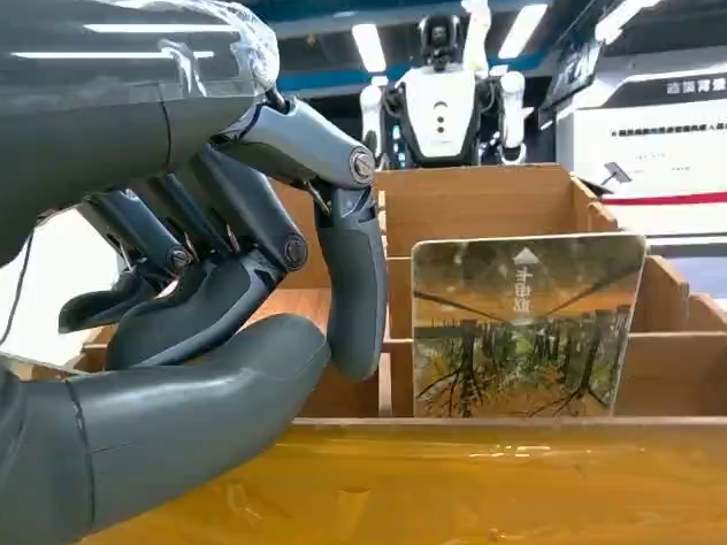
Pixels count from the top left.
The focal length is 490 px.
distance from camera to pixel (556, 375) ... 10.6 centimeters
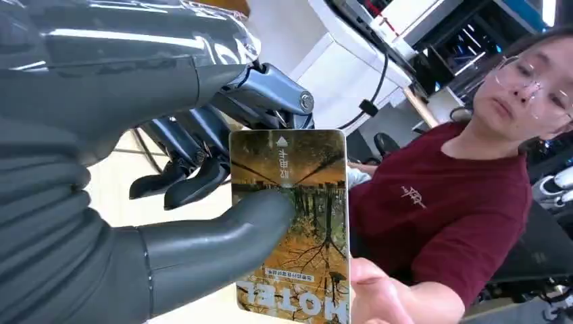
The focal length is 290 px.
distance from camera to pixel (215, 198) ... 35.2 centimeters
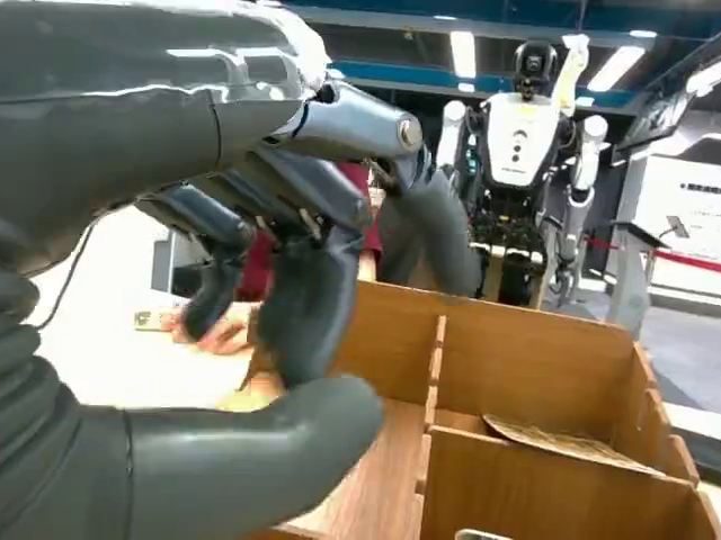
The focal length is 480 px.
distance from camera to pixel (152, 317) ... 53.3 centimeters
